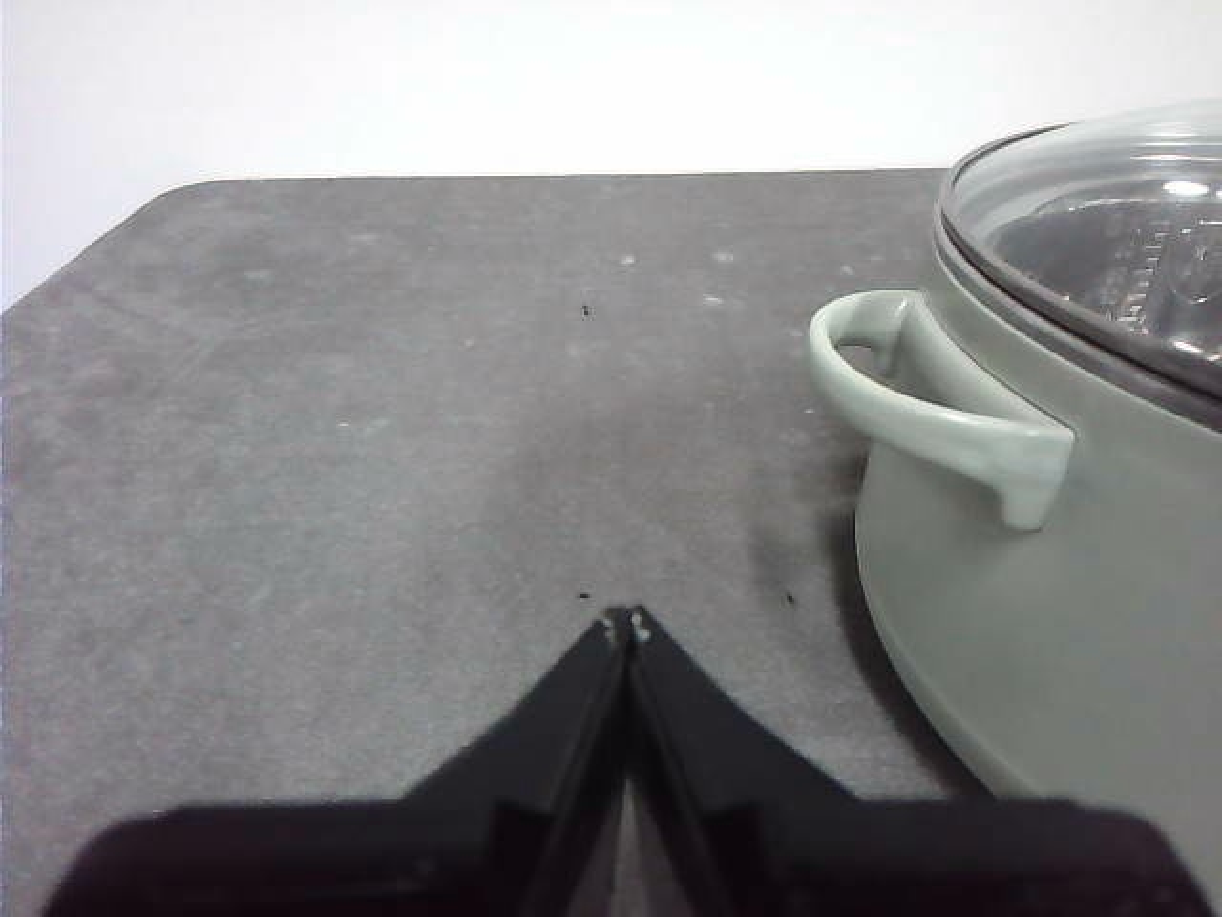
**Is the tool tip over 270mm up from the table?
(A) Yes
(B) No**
B

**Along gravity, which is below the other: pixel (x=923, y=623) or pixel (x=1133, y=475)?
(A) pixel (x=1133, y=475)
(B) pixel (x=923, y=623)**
B

